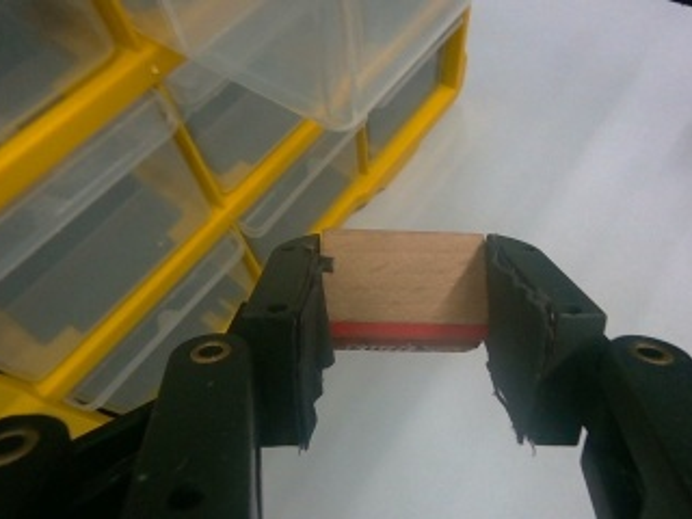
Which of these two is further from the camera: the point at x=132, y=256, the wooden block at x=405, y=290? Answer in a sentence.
Comparing the point at x=132, y=256 with the wooden block at x=405, y=290, the object at greater depth is the point at x=132, y=256.
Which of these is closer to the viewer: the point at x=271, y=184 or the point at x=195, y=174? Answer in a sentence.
Between the point at x=271, y=184 and the point at x=195, y=174, the one that comes first in depth is the point at x=195, y=174.
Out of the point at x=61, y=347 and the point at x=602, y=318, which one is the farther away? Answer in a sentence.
Between the point at x=602, y=318 and the point at x=61, y=347, the one that lies farther from the camera is the point at x=61, y=347.
